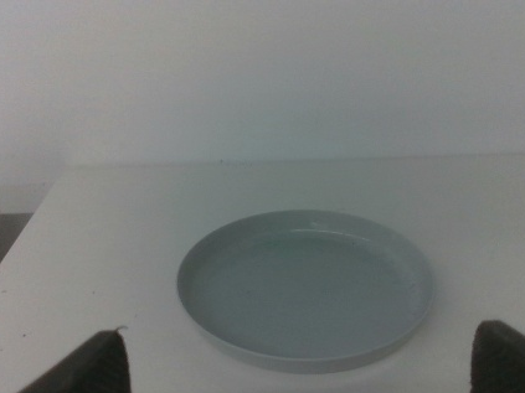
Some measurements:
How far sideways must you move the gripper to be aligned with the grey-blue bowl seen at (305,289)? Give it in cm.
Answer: Compared with the fingertips, the grey-blue bowl seen at (305,289) sits off to the side by 1.4 cm right.
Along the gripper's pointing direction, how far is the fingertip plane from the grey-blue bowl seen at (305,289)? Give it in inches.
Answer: Projected onto the approach axis, the distance from the fingertips to the grey-blue bowl seen at (305,289) comes to 10.7 in.
